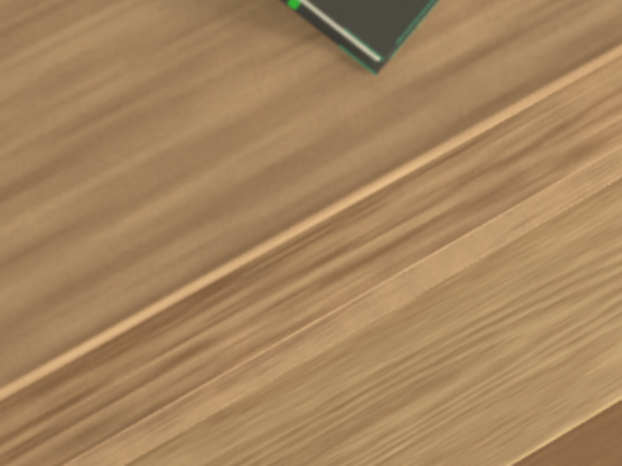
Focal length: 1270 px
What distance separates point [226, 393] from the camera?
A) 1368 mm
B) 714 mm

B

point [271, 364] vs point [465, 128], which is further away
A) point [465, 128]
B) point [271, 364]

B

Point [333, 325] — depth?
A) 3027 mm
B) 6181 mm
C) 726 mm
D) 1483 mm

C

